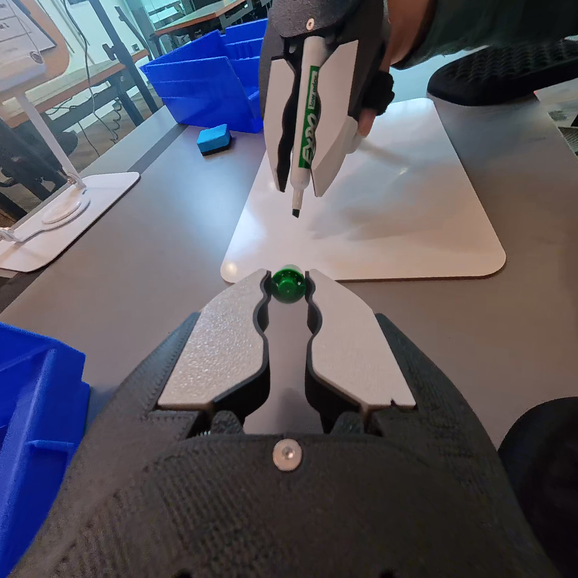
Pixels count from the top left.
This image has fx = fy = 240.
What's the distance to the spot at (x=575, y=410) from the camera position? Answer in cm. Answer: Around 11.0 centimeters
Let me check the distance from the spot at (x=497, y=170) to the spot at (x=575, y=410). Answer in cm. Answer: Around 21.6 centimeters
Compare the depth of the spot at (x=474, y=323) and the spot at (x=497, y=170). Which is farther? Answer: The spot at (x=497, y=170)
